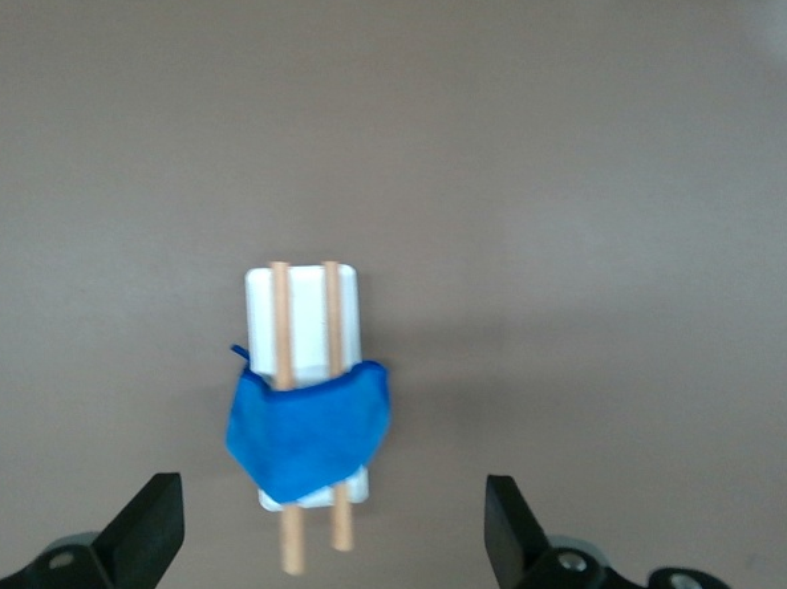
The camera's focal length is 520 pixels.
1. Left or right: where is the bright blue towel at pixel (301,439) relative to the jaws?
Left
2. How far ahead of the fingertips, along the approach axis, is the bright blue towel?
8.9 in
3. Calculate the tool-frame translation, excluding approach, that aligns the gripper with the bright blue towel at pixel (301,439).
Left 1.6 in and down 2.2 in
